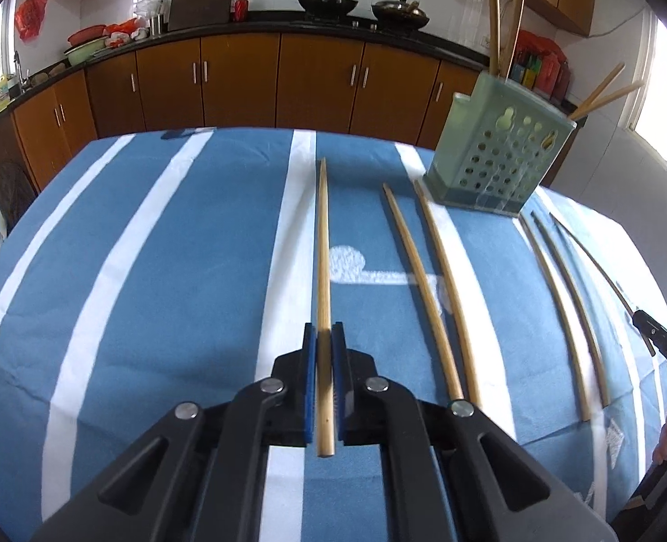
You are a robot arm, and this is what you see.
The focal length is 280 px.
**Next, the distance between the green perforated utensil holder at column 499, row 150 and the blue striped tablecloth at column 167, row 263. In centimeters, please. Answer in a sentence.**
A straight line from the green perforated utensil holder at column 499, row 150 to the blue striped tablecloth at column 167, row 263 would be 29.5 cm long.

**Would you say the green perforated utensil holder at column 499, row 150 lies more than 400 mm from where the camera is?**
Nope.

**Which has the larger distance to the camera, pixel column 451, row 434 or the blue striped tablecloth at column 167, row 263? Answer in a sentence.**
Between pixel column 451, row 434 and the blue striped tablecloth at column 167, row 263, the more distant from the lens is the blue striped tablecloth at column 167, row 263.

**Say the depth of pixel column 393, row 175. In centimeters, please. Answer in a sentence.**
Relative to the camera, pixel column 393, row 175 sits at a depth of 28.0 cm.

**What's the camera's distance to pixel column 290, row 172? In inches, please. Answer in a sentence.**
Pixel column 290, row 172 lies at roughly 10.0 in from the camera.

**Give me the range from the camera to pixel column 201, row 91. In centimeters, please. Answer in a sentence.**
Looking through the camera, pixel column 201, row 91 is about 101.8 cm away.

